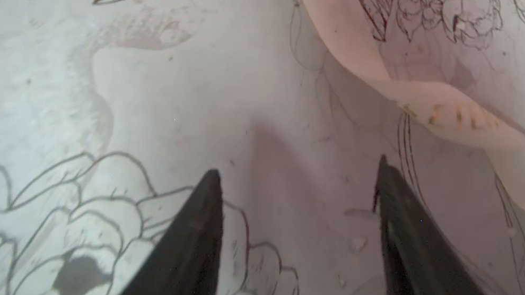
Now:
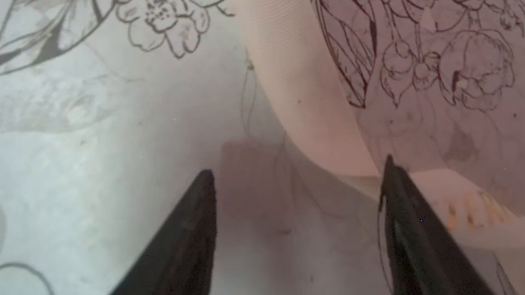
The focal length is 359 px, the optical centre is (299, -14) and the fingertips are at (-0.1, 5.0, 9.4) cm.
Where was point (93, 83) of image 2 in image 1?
[179, 12]
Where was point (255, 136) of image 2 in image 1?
[301, 60]
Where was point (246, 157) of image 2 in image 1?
[294, 77]
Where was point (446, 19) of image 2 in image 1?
out of view
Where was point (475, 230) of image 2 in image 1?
[476, 131]
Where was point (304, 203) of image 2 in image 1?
[340, 116]
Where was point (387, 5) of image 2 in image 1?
out of view
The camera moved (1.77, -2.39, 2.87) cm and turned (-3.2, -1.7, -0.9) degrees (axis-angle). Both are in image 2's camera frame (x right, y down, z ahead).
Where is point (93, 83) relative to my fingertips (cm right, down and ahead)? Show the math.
Same point in image 1: (179, 12)
Lens distortion: small
With the camera's turn undone = (179, 12) rotated by (3.2, 1.7, 0.9) degrees = (191, -10)
Parallax in x = 191 - 93 = 98 px
Pixels from centre = 191 - 299 = -108 px
Depth = (focal length * move right - pixels from centre * move ahead) / parallax = (359 * 1.77 - (-108) * 2.87) / 98 = (635.43 - (-309.96)) / 98 = 945.39 / 98 = 9.6 cm
Right of the camera ≈ -5.5 cm
Down from the camera ≈ 2.4 cm
Offset = (right, down, depth) - fingertips = (-5.5, 2.4, 9.6) - (-0.1, 5.0, 9.4) = (-5.4, -2.6, 0.2) cm
Is that point where the fingertips would close? no
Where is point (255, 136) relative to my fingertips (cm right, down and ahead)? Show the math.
Same point in image 1: (301, 60)
Lens distortion: small
With the camera's turn undone = (301, 60) rotated by (3.2, 1.7, 0.9) degrees = (311, 39)
Parallax in y = 39 - 136 = -97 px
Pixels from centre = 39 - (-14) = 53 px
Depth = (focal length * move down - pixels from centre * move ahead) / parallax = (359 * (-2.39) - 53 * 2.87) / (-97) = (-858.01 - 152.11) / (-97) = -1010.12 / (-97) = 10.4 cm
Right of the camera ≈ -1.3 cm
Down from the camera ≈ 4.1 cm
Offset = (right, down, depth) - fingertips = (-1.3, 4.1, 10.4) - (-0.1, 5.0, 9.4) = (-1.2, -0.9, 1.0) cm
Is that point where the fingertips would close? maybe
